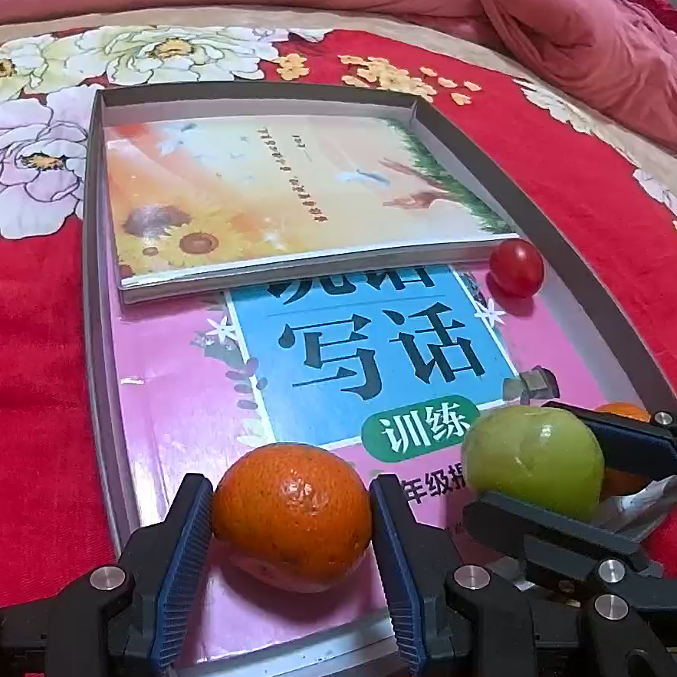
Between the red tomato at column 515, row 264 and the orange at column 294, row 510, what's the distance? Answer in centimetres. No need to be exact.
17 centimetres

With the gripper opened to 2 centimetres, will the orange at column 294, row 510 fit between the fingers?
no

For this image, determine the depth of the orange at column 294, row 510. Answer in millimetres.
104 millimetres

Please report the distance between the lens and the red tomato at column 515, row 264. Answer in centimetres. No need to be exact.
21 centimetres

